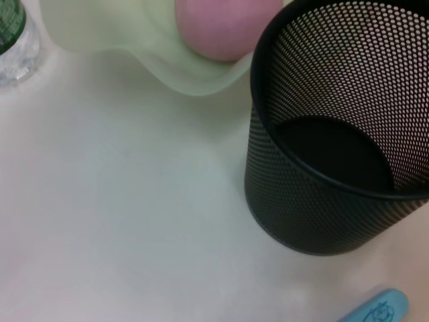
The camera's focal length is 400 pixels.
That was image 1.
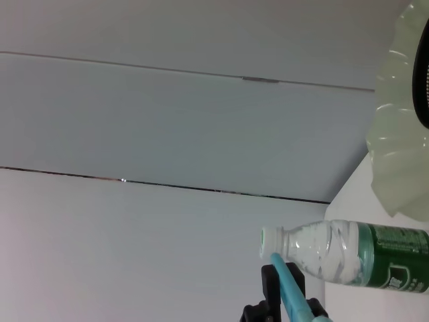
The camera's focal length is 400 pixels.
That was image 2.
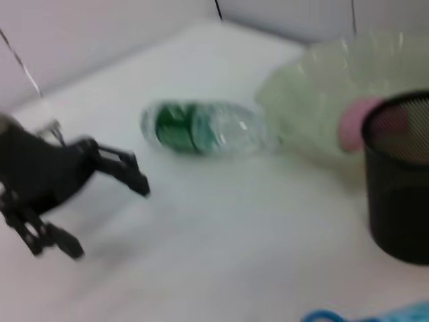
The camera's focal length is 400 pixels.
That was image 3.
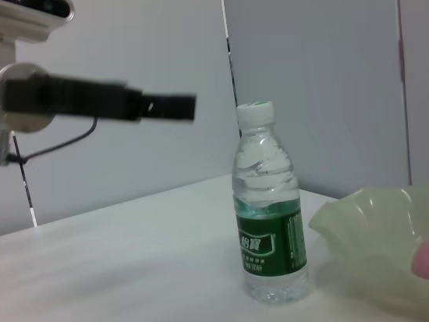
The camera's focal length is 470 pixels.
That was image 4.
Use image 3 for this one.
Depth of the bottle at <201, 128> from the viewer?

0.448 meters

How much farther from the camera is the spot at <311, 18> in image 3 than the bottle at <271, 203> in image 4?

0.202 meters

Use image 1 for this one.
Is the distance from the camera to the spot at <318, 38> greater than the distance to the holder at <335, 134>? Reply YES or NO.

NO

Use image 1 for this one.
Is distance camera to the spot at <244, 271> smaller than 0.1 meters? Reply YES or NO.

NO

